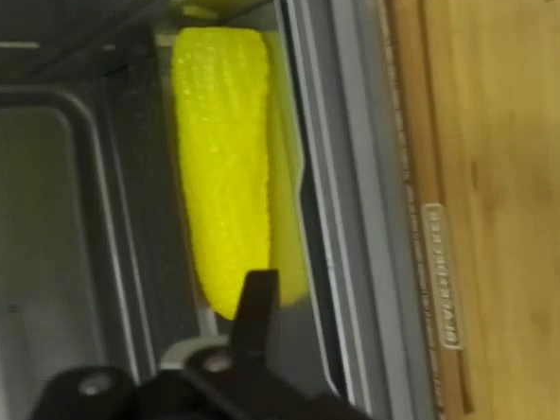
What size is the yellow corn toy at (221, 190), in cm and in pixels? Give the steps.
Real size ~ 15.5 cm
Opposite edges: (220, 27), (223, 316)
Size in the image = sqrt((223 - 220)**2 + (316 - 27)**2) = 289 px
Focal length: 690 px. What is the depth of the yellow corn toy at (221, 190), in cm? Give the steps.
Depth = focal length * real size / size in the image = 690 * 15.5 / 289 = 37.0 cm
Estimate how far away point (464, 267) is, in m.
0.36
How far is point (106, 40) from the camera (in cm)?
37.7
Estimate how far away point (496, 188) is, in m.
0.34
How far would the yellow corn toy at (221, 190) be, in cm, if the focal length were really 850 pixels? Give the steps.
Depth = focal length * real size / size in the image = 850 * 15.5 / 289 = 45.6 cm
